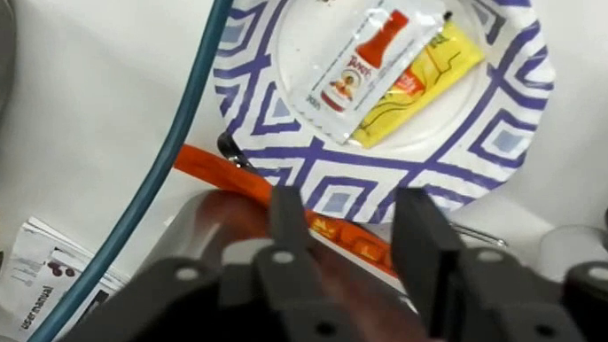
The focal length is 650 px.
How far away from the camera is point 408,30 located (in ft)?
1.021

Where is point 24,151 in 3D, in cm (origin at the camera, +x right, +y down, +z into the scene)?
(-18.8, -1.3, 41.8)

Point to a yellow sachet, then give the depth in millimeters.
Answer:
[436,72], 317 millimeters

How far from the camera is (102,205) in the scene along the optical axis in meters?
0.425

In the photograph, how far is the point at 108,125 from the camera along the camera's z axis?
39.0cm

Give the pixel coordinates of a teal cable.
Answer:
[209,34]

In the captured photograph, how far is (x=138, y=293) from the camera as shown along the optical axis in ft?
0.364

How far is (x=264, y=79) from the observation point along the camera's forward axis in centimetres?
32.9

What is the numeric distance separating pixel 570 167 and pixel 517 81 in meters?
0.072

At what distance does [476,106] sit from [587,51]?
51mm

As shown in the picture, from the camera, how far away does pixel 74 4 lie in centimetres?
35.2

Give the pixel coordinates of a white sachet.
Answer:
(369, 56)

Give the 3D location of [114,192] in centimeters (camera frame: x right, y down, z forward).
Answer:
(-12.5, 1.4, 41.7)

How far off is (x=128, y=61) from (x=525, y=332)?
30.6 centimetres

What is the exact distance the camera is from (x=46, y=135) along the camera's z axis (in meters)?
0.406

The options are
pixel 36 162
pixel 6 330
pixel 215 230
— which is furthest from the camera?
pixel 6 330

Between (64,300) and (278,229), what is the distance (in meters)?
0.173

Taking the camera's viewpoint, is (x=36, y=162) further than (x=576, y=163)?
Yes

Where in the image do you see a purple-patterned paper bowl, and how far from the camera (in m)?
(510, 138), 0.296 m

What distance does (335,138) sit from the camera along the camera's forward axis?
1.144ft

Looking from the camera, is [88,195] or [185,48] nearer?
[185,48]
